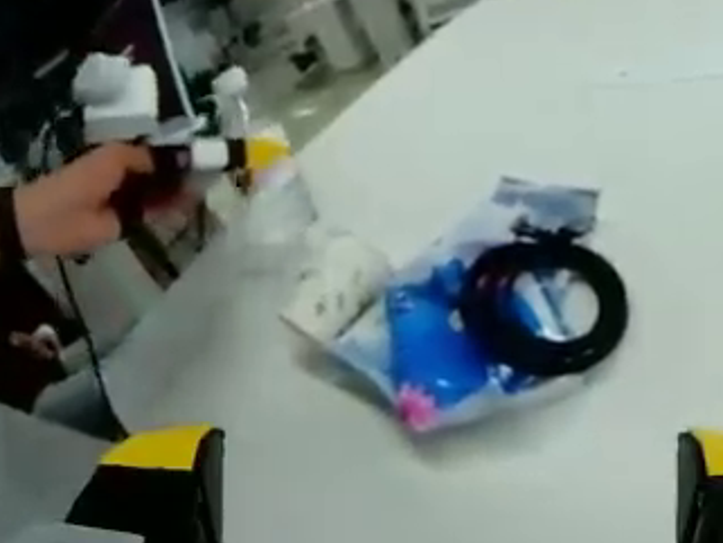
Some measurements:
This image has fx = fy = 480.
Is the surface at <302, 127> or the surface at <471, 98> the nearer one? Answer: the surface at <471, 98>
depth from camera for the surface at <645, 170>
A rough figure will do. Say it as you would aloud. Answer: three hundred forty-three millimetres
Depth-wise, which is further back, the surface at <575, 215> or the surface at <248, 12>? Answer: the surface at <248, 12>
Given the surface at <347, 55> and the surface at <185, 154>, return the one farther from the camera. Answer: the surface at <347, 55>
How much is the distance from the surface at <347, 55> to the surface at <471, 98>? A rough figure will do. Say it as you would aloud. Answer: three thousand six hundred one millimetres
